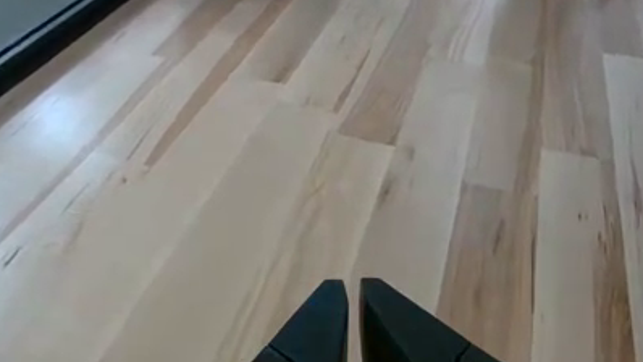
The depth of point (616, 209) is 11.7 in.
Measured from the camera, point (522, 280) is 10.2 in away.
Straight-line distance, point (543, 0) to point (522, 280): 13.4 in.
